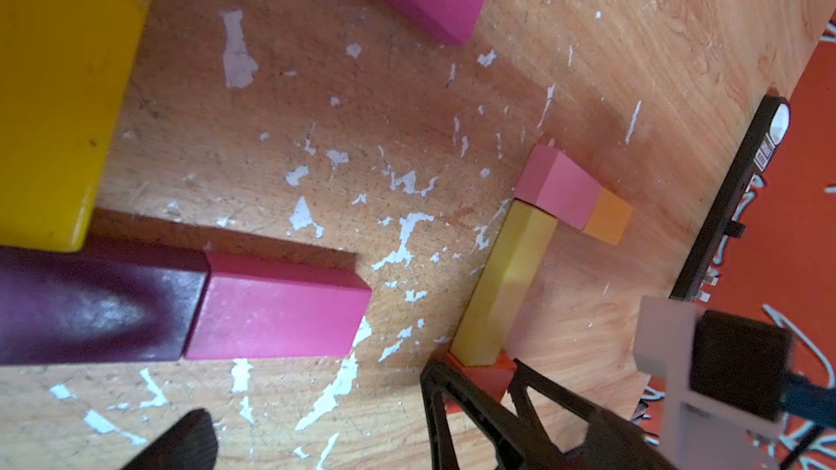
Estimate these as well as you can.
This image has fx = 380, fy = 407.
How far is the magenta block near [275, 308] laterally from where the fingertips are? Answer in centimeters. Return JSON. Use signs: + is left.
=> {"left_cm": 4.0}
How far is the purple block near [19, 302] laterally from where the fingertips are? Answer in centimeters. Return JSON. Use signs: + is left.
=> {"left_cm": 8.5}
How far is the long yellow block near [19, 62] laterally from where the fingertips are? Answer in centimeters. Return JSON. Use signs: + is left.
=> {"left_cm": 7.3}
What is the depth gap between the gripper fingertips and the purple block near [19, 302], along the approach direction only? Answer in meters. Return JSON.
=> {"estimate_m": 0.005}
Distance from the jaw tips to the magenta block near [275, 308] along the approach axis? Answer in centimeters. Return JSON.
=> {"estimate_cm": 3.5}
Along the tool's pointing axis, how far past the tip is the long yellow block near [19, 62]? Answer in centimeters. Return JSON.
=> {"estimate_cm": 1.6}
